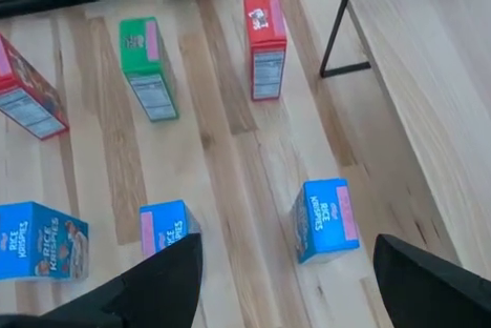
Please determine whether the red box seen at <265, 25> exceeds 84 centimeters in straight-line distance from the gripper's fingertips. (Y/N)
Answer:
N
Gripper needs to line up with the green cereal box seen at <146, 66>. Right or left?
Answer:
Left
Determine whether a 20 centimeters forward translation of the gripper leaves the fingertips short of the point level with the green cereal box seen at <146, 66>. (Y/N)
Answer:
Y
